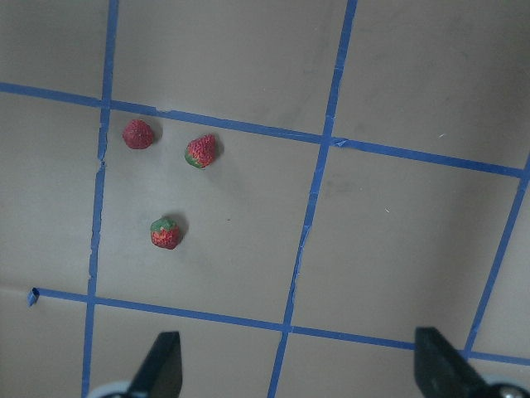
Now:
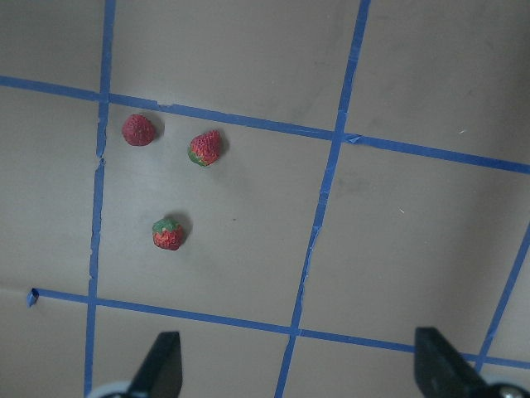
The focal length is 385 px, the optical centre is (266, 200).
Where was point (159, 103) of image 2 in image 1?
[158, 109]
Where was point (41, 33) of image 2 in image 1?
[47, 44]
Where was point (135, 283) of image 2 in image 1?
[133, 282]
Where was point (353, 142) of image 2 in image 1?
[340, 145]
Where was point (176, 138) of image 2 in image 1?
[174, 142]
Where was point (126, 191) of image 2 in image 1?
[125, 193]
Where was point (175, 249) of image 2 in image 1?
[172, 248]
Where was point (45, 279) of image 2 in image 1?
[46, 279]
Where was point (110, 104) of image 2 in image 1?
[111, 110]
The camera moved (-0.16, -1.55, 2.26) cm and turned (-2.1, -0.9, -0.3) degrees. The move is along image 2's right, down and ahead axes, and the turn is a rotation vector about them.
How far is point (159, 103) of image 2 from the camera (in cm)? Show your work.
In image 1: (158, 109)
Lens distortion: small
With the camera's turn undone = (158, 109) rotated by (2.1, 0.9, 0.3) degrees = (164, 94)
Parallax in y = 94 - 103 = -9 px, too small to triangulate
Estimated depth ≈ 39.4 cm
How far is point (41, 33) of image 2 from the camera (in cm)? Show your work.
In image 1: (47, 44)
Lens distortion: small
With the camera's turn undone = (47, 44) rotated by (2.1, 0.9, 0.3) degrees = (52, 28)
Parallax in x = 52 - 41 = 11 px
Pixels from centre = 52 - 266 = -214 px
Depth = (focal length × move right - pixels from centre × move ahead) / parallax = (385 × (-0.16) - (-214) × 2.26) / 11 = (-61.6 - (-483.64)) / 11 = 422.04 / 11 = 38.4 cm
